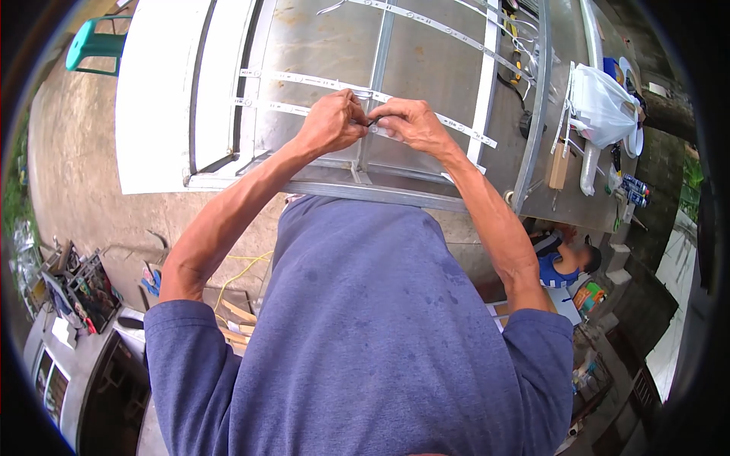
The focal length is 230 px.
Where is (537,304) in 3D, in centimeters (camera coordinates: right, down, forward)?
(23.6, 9.2, 23.2)

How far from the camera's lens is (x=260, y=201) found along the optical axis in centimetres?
27.6

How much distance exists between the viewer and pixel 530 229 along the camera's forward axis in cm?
146.2

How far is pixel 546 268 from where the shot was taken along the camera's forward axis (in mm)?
1249

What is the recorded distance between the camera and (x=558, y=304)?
142.1cm

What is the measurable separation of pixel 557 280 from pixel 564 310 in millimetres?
561

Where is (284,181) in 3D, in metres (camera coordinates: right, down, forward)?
(-0.097, -0.070, 0.288)

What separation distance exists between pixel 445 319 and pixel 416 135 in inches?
10.07

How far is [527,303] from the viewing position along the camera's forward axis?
24.2cm

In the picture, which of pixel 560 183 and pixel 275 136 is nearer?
pixel 275 136

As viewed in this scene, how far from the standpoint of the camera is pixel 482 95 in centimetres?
36.0

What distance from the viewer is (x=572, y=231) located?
4.080 ft

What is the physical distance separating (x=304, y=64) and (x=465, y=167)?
38.2 cm

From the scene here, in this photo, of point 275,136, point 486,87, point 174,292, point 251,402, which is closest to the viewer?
point 251,402

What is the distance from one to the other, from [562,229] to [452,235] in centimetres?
89.5

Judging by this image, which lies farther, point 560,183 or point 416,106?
point 560,183

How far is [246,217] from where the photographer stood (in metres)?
0.272

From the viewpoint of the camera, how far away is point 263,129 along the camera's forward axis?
0.445 metres

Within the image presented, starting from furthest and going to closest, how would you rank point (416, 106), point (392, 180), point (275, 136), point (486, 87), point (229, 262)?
point (229, 262) > point (392, 180) > point (275, 136) > point (486, 87) > point (416, 106)

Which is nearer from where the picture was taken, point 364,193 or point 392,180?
point 364,193

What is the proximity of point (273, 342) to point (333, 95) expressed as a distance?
1.077 feet

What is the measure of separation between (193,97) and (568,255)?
1.920 metres

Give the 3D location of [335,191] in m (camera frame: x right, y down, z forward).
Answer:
(-0.034, -0.063, 0.329)
